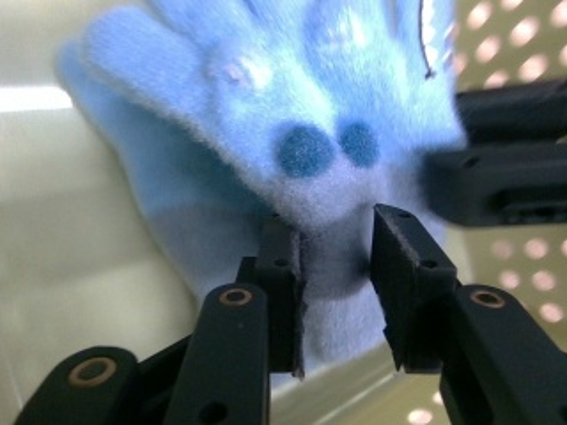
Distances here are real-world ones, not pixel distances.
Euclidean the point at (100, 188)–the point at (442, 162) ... 107 mm
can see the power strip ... No
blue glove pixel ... (300, 133)
